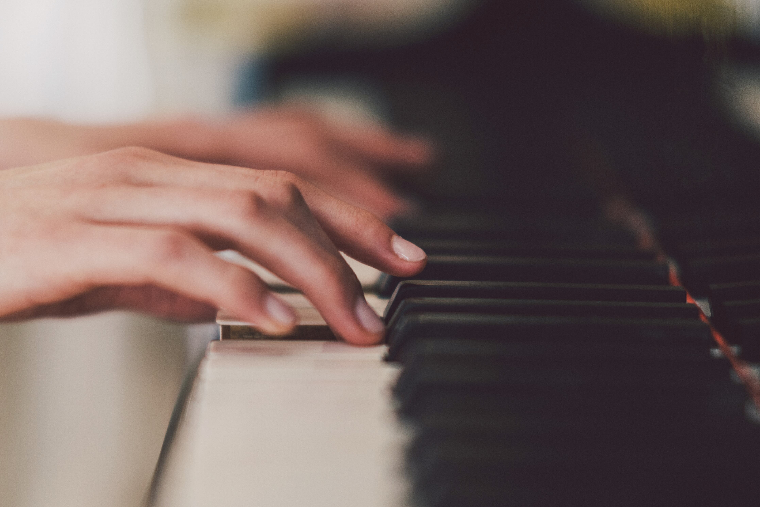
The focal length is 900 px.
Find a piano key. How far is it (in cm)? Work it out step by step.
Pixel: (570, 392)
Edges: (396, 389), (743, 392)
Size in pixels = √((743 − 396)² + (392 − 389)²) = 347 px
Real size ≈ 9.3 cm
Distance from the camera = focal length × real size / size in pixels = 900 × 9.3 / 347 = 24.1 cm
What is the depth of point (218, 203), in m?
0.273
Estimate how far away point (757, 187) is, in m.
0.277
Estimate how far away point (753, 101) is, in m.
0.294
